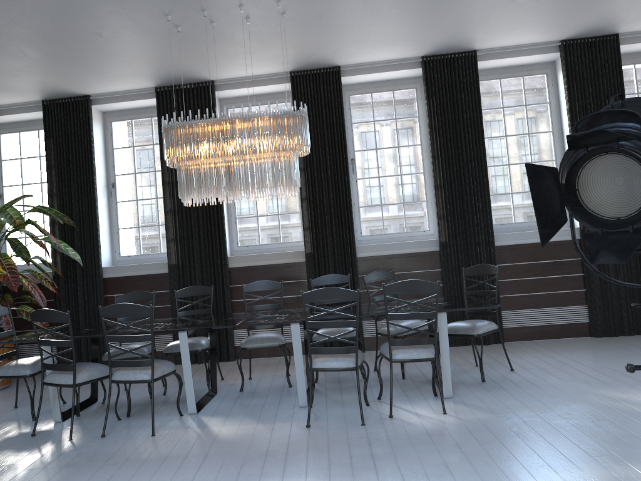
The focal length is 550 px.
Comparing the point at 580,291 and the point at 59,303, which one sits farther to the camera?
the point at 59,303

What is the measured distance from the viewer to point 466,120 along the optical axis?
248 inches

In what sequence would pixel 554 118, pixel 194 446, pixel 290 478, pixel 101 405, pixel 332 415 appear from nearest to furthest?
pixel 290 478 → pixel 194 446 → pixel 332 415 → pixel 101 405 → pixel 554 118

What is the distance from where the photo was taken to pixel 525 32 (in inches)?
231

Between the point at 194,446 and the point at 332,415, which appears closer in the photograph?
the point at 194,446

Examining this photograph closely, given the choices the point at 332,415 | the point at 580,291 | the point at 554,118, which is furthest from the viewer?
the point at 554,118

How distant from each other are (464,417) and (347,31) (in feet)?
12.0

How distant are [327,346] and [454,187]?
2315 millimetres

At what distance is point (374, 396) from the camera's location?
176 inches

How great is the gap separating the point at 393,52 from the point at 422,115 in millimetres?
929

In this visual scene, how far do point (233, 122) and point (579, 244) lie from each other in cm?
408

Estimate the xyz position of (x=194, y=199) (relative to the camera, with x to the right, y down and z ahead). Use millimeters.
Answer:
(-1060, -158, 4659)

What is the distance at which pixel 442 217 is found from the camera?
628 cm

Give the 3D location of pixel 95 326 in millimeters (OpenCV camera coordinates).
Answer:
(-2012, 968, 4959)

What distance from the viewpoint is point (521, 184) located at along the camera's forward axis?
6606mm

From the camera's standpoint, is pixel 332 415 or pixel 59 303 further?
pixel 59 303

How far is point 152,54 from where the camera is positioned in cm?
558

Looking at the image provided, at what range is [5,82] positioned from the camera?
239 inches

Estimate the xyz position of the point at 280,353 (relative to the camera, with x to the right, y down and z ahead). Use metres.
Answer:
(-0.47, 1.57, 6.45)

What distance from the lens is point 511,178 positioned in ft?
21.7

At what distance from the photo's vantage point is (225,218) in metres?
6.80

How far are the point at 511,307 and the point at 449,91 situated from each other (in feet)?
8.35

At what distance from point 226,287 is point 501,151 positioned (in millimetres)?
3636
